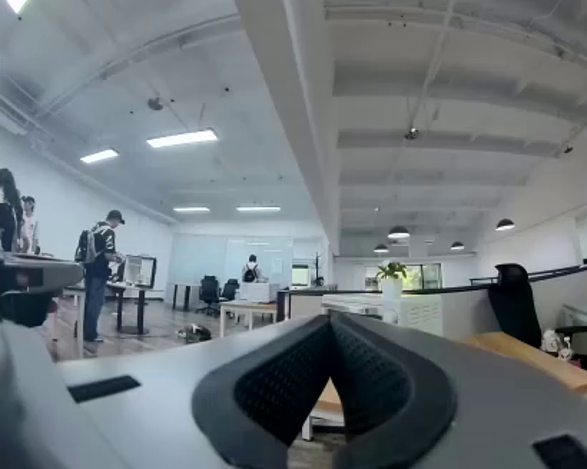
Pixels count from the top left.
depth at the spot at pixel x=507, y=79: 1.646 m
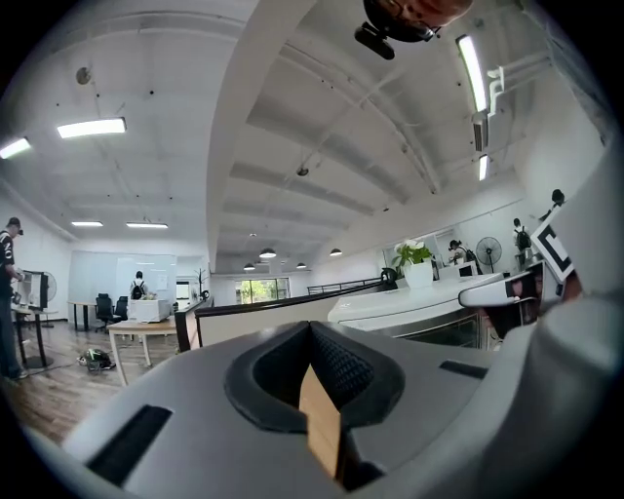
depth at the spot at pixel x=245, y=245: 5.430 m
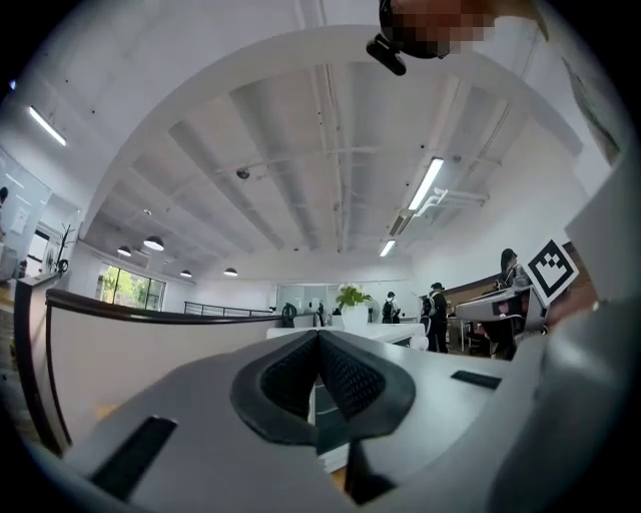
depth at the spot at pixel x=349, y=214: 3.795 m
